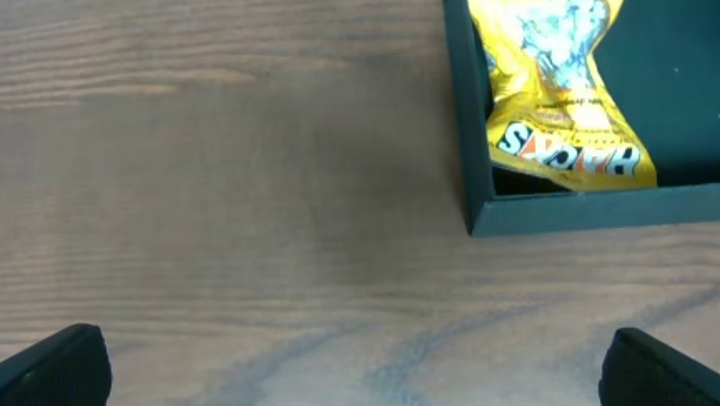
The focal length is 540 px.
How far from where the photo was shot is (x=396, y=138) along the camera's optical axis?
36.6 centimetres

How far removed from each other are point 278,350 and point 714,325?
0.834ft

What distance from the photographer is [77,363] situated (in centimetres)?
8.7

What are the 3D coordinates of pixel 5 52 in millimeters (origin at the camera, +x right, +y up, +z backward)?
(-289, 122, -424)

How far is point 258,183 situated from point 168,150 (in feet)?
0.24

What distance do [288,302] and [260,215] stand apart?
0.06m

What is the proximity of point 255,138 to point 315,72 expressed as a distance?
65mm

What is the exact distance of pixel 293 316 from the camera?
342mm

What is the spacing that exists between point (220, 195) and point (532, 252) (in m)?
0.21

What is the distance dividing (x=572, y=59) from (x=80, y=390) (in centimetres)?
32.0

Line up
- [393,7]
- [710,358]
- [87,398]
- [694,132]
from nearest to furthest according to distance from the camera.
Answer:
1. [87,398]
2. [710,358]
3. [694,132]
4. [393,7]

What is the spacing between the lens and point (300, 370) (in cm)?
33.3

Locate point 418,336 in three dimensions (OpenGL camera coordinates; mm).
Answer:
(35, -80, -331)

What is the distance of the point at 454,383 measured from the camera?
322mm

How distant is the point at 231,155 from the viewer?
1.235ft

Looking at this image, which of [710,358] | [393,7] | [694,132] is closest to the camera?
[710,358]

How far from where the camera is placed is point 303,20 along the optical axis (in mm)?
401

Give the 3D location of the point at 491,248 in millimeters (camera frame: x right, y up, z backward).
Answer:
(81, -28, -340)

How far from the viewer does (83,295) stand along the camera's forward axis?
1.183ft

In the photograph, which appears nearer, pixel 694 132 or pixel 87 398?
pixel 87 398

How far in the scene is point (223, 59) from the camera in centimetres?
39.9

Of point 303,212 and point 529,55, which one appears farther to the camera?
point 303,212

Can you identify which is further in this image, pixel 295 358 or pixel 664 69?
pixel 664 69
